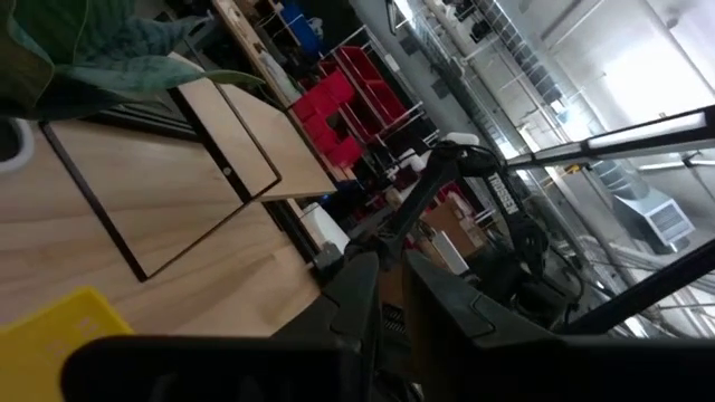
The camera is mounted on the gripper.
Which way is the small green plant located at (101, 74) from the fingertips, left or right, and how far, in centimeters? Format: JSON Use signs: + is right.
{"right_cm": -16.5}
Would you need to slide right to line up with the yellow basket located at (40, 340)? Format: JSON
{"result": false}
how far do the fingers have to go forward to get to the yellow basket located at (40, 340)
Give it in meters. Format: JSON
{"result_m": 0.095}
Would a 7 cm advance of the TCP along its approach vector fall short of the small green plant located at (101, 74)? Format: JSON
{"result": true}
